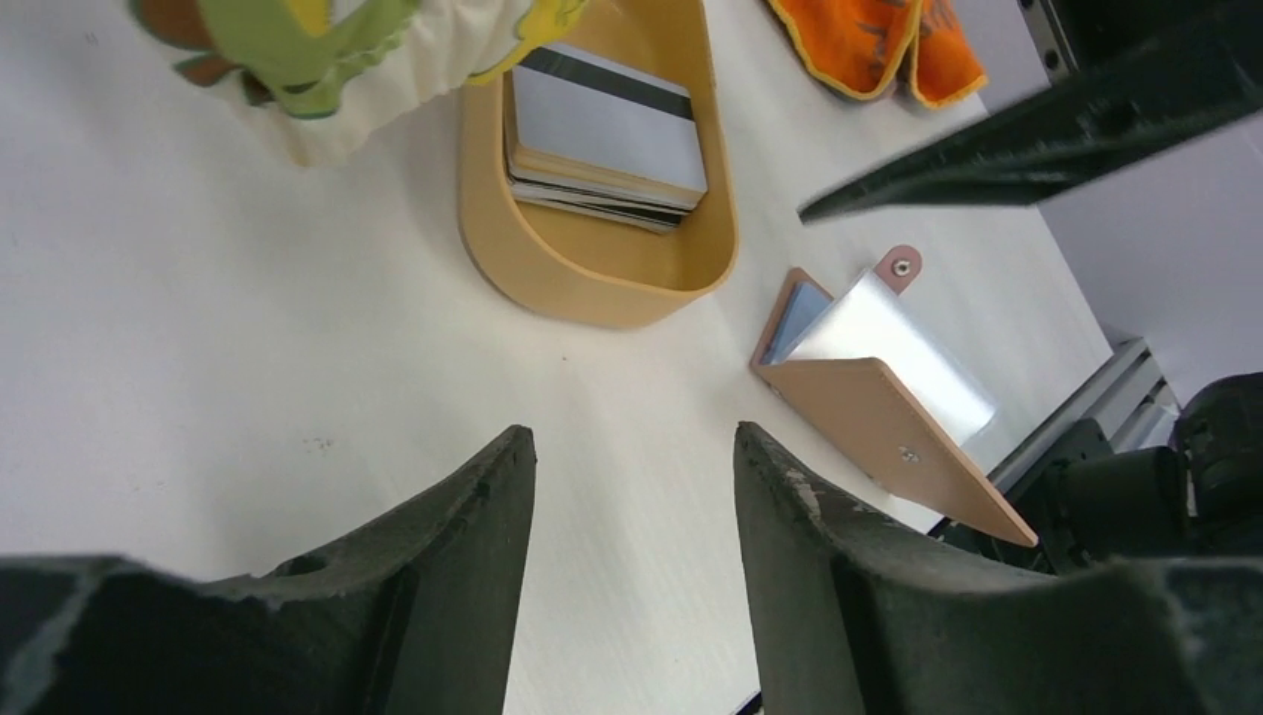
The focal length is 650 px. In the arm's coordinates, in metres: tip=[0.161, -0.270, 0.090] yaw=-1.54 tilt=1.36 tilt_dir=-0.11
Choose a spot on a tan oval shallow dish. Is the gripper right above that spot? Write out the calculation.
Tan oval shallow dish: pixel (590, 286)
Going straight down, the gripper lands at: (499, 506)
Gap right in the picture: about 0.011 m
Gap up in the picture: about 0.068 m
Picture right, in the arm's axes = (cos(yaw), sin(yaw)) = (cos(-1.54), sin(-1.54)) = (0.031, -1.000)
Picture up, in the arm's axes = (-sin(yaw), cos(yaw)) = (1.000, 0.031)
Move = gap right * picture right + gap up * picture up = 0.011 * (0.031, -1.000) + 0.068 * (1.000, 0.031) = (0.068, -0.009) m
Target = tip + move = (0.161, -0.270) + (0.068, -0.009) = (0.229, -0.279) m
Distance to move = sqrt(0.068^2 + (-0.009)^2) = 0.069 m
Lined up (within 0.02 m)? 0.069 >= 0.02, so no
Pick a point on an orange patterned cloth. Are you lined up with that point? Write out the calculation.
Orange patterned cloth: pixel (861, 37)
Going straight down, the gripper lands at: (499, 506)
Gap right in the picture: about 0.218 m
Gap up in the picture: about 0.339 m
Picture right, in the arm's axes = (cos(yaw), sin(yaw)) = (cos(-1.54), sin(-1.54)) = (0.031, -1.000)
Picture up, in the arm's axes = (-sin(yaw), cos(yaw)) = (1.000, 0.031)
Move = gap right * picture right + gap up * picture up = 0.218 * (0.031, -1.000) + 0.339 * (1.000, 0.031) = (0.346, -0.207) m
Target = tip + move = (0.161, -0.270) + (0.346, -0.207) = (0.507, -0.477) m
Distance to move = sqrt(0.346^2 + (-0.207)^2) = 0.403 m
Lined up (within 0.02 m)? 0.403 >= 0.02, so no
